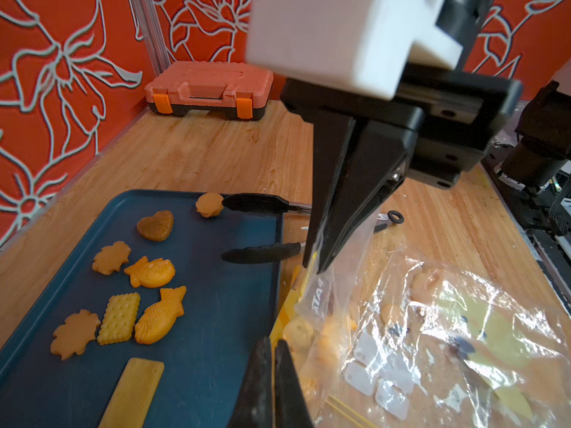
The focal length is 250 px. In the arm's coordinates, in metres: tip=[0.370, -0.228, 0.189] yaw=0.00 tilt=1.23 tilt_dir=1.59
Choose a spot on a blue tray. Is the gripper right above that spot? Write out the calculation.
Blue tray: at (36, 396)
Going straight down, the gripper lands at: (283, 414)
Offset right in the picture ≈ -0.227 m
Offset up in the picture ≈ 0.012 m
Picture right, in the arm's axes = (cos(yaw), sin(yaw)) = (cos(0.00), sin(0.00)) = (1.000, 0.000)
Picture up, in the arm's axes = (-sin(yaw), cos(yaw)) = (0.000, 1.000)
Move = offset right × picture right + offset up × picture up = -0.227 × (1.000, 0.000) + 0.012 × (0.000, 1.000) = (-0.227, 0.012) m
Goal = tip + move = (0.370, -0.228) + (-0.227, 0.012) = (0.143, -0.216) m
Distance to move = √((-0.227)² + 0.012²) = 0.227 m
Lined up (within 0.02 m)? 0.227 ≥ 0.02, so no
